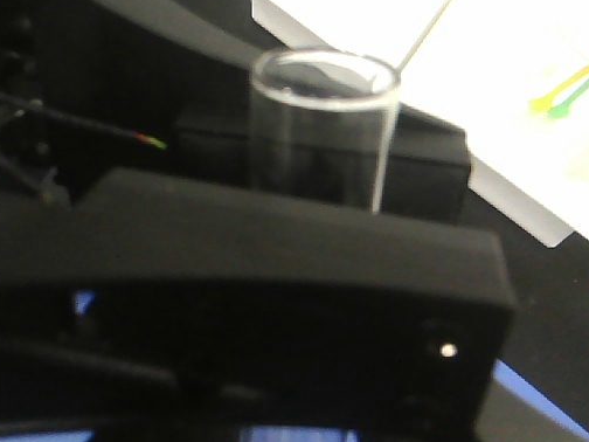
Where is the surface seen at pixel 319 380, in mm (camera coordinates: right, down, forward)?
(3, 17, 63)

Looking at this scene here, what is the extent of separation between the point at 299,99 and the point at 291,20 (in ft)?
1.30

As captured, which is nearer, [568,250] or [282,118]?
[282,118]

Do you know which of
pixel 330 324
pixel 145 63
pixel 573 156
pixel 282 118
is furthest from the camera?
pixel 573 156

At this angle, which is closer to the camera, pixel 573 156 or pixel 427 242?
pixel 427 242

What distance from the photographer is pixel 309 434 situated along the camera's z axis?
0.327 ft

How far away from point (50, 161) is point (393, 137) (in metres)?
0.08

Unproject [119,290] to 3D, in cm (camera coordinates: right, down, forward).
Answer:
(-1.6, 0.7, 5.5)

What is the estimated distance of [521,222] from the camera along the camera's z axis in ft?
1.28

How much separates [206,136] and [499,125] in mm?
359

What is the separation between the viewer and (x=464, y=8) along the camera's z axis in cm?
36.8

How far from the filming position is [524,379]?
0.36 metres

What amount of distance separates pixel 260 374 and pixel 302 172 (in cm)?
3.1

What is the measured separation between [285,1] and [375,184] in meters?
0.39

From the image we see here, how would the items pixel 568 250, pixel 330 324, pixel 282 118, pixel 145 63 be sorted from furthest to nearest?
pixel 568 250
pixel 145 63
pixel 282 118
pixel 330 324

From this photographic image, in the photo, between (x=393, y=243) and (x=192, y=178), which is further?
(x=192, y=178)

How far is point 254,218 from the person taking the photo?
0.06 meters

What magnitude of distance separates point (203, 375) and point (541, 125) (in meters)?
0.40

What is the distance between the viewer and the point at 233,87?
0.10 metres

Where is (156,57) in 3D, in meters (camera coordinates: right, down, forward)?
(-0.025, -0.029, 0.102)

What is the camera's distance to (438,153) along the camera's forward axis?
0.304 ft

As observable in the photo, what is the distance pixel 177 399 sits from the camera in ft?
0.21

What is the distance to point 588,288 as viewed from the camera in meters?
0.40
